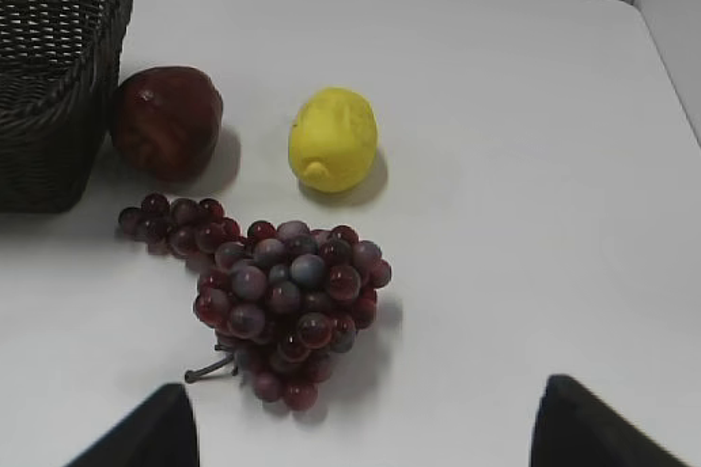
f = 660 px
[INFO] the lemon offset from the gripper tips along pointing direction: 34.7 centimetres
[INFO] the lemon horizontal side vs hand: Left
